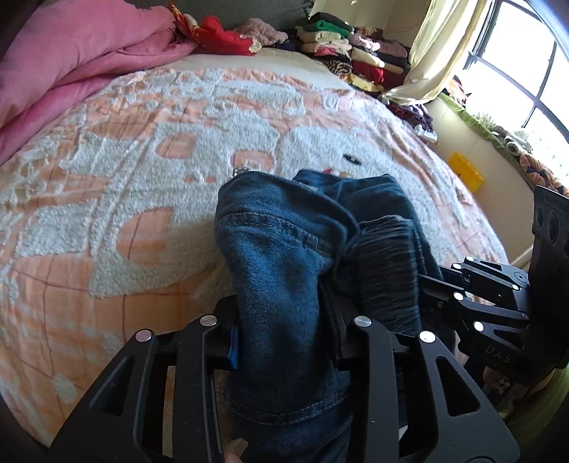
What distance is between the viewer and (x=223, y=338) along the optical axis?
7.3 centimetres

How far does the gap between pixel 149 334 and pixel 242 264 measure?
51mm

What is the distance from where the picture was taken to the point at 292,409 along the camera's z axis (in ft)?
0.234

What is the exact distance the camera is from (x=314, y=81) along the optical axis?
0.637m

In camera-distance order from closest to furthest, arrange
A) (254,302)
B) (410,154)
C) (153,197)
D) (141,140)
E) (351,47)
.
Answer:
1. (254,302)
2. (153,197)
3. (141,140)
4. (410,154)
5. (351,47)

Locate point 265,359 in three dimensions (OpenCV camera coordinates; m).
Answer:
(-0.008, 0.054, 0.078)

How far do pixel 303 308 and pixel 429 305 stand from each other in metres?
0.088

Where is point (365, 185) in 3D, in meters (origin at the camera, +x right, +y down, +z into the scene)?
(0.075, -0.039, 0.191)

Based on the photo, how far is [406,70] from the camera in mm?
1290

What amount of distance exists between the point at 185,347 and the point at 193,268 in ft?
0.289

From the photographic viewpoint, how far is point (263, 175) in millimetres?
134

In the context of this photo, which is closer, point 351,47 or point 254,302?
point 254,302

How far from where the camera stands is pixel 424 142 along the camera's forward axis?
121.5 cm

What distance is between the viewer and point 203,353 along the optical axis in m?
0.059

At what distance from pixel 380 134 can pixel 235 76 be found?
371mm

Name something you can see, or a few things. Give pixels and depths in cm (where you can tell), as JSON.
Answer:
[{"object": "rolled pink quilt", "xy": [71, 61]}, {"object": "bed", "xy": [149, 150], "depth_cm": 20.4}, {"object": "window", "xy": [526, 71]}]

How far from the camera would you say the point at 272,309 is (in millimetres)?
86

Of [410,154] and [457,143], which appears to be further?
[457,143]
